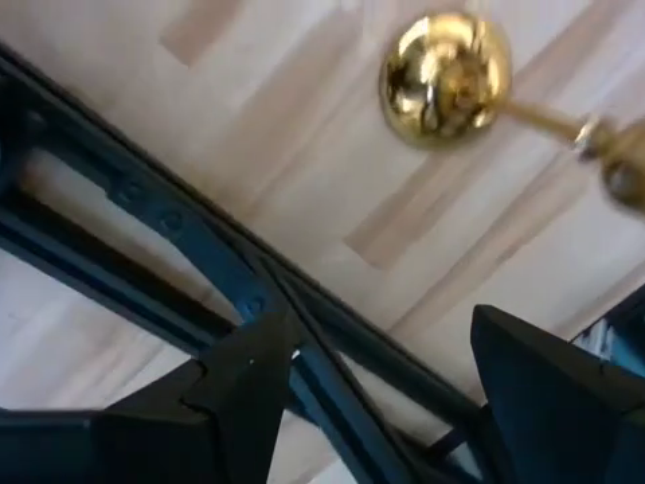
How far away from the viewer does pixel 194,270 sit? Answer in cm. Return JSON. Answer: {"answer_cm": 21.5}
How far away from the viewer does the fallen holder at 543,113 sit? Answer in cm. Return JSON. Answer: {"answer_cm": 18.8}
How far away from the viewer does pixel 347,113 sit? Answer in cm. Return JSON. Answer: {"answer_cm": 17.6}
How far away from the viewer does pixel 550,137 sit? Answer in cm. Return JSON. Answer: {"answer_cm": 19.4}
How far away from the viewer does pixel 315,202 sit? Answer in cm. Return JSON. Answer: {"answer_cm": 19.1}
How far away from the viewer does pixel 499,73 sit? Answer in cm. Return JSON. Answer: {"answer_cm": 17.6}
